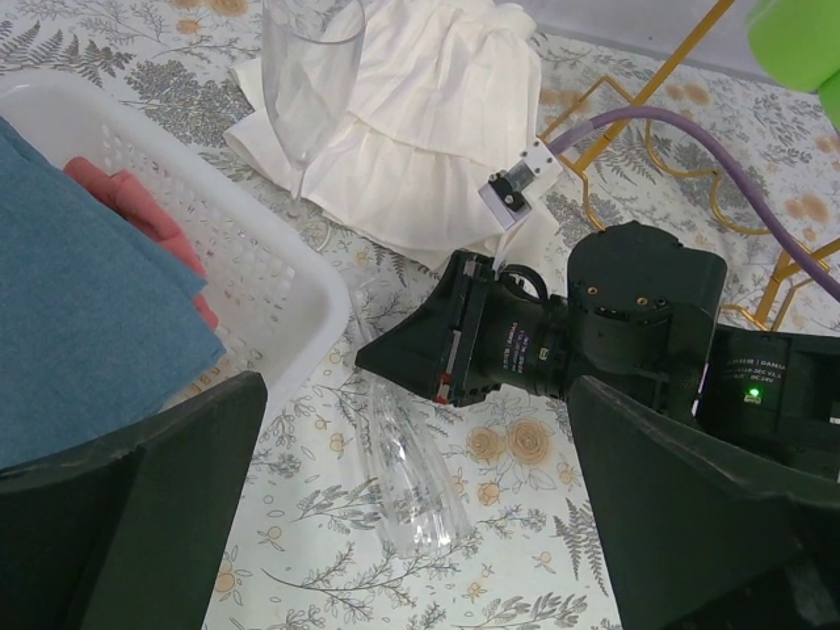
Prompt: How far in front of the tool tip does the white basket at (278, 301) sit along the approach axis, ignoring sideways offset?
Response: 15.4 cm

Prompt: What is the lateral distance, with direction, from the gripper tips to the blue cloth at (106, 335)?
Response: Left by 17.8 cm

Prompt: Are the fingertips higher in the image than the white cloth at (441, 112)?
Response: No

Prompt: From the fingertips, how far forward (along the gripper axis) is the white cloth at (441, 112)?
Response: 37.5 cm

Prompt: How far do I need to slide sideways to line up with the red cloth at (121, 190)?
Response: Left by 19.5 cm

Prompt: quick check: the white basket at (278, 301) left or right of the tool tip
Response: Left

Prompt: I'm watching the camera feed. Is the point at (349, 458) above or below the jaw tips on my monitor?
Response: Below

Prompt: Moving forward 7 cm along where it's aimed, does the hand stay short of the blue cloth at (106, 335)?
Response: Yes

